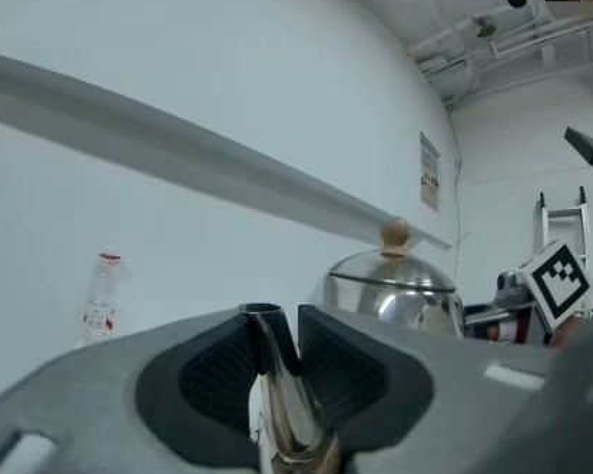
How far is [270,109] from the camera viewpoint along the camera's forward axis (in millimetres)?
598

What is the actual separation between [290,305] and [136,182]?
0.72 meters

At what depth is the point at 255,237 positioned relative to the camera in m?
0.77

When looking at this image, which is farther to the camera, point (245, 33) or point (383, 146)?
point (383, 146)

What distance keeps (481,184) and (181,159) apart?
237.0 centimetres

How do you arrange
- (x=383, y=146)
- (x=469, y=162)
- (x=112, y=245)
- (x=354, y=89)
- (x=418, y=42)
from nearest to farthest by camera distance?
(x=112, y=245), (x=354, y=89), (x=383, y=146), (x=418, y=42), (x=469, y=162)

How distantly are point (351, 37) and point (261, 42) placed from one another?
0.67 meters

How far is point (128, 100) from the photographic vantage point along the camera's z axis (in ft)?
1.30

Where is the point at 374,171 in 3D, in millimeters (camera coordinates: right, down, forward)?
(362, -296, 936)

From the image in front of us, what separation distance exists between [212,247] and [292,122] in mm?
493

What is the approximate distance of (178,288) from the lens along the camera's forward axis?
0.62m

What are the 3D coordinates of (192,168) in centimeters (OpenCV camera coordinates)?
(-32.7, -21.2, 61.1)

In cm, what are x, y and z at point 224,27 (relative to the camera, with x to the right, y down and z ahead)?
(-22.4, -66.3, 47.7)

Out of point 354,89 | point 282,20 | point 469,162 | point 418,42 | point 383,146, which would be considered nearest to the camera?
point 282,20

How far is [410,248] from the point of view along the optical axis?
1409 millimetres

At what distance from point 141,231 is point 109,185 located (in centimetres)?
16.2

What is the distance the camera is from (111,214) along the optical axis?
485mm

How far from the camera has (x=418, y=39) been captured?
4.164 feet

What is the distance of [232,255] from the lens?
723 mm

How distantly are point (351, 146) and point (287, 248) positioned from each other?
49.6 centimetres

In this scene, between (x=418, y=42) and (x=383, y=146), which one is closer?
(x=383, y=146)

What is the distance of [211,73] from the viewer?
0.48 metres

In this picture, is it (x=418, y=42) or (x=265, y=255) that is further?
(x=418, y=42)
